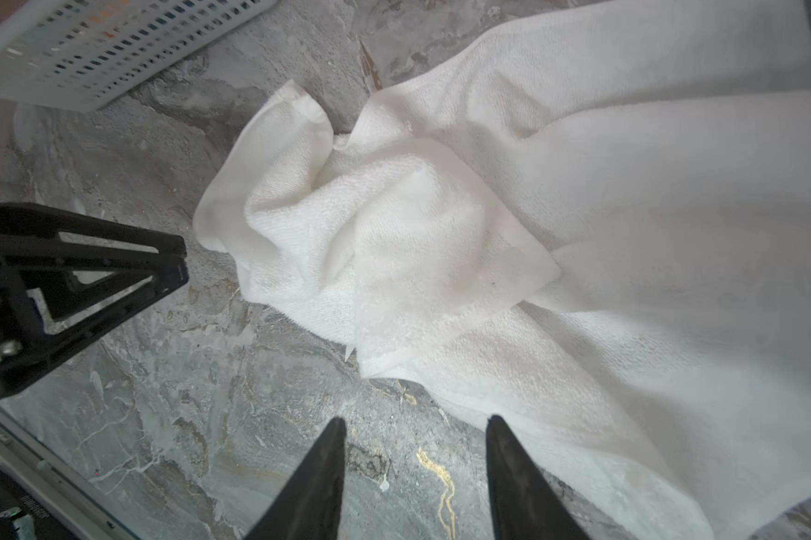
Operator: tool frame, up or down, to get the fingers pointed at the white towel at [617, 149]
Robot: up
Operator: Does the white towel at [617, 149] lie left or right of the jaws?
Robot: right
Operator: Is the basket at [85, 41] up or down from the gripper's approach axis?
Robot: up
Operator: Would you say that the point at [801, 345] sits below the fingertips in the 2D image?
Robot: no
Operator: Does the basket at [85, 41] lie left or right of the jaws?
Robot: left
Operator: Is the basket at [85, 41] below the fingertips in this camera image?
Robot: no
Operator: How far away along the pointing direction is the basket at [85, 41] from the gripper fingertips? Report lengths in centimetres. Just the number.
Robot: 24.3
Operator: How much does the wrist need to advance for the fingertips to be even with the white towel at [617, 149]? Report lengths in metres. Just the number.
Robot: 0.137
